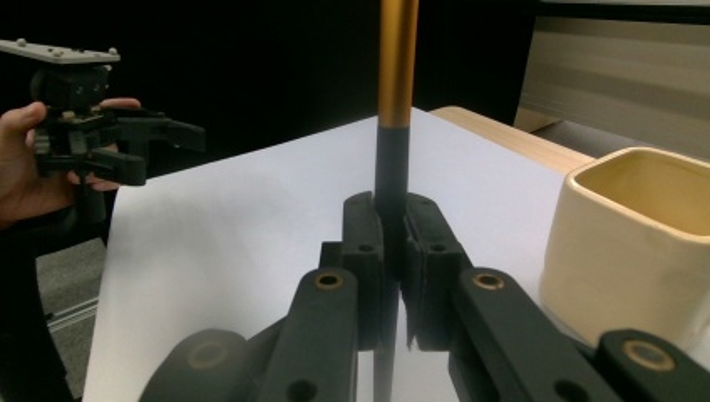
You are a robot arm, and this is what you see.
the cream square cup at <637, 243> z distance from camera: 7.3 in
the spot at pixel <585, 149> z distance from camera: 66.3 in
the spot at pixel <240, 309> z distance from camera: 12.0 in
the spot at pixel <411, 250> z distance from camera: 3.2 in
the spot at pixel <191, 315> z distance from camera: 12.0 in
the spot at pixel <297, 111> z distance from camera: 34.6 in
